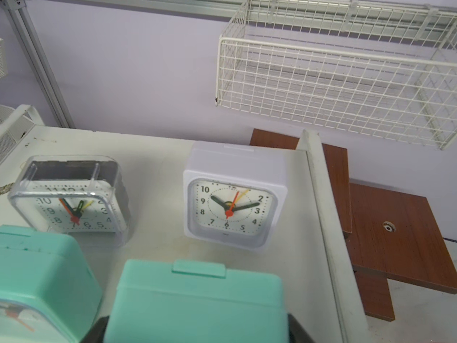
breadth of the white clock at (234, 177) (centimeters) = 5.9
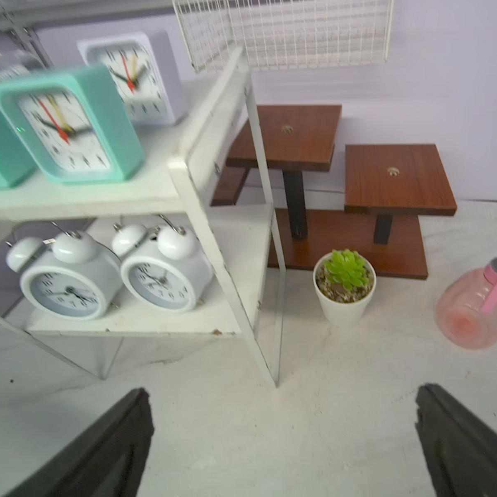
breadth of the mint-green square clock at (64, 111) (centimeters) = 6.8
